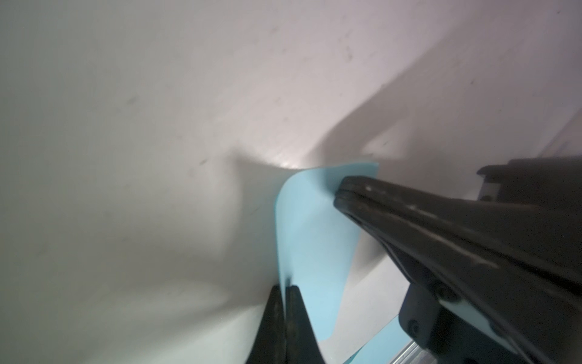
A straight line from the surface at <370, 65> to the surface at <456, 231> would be 5.6 cm long.
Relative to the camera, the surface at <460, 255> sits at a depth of 6.4 cm.
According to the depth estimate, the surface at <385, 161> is 9.2 cm from the camera.
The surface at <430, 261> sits 6.7 cm from the camera.
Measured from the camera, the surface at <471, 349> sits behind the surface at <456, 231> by 3.0 cm.
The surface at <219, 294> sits 8.3 cm from the camera.
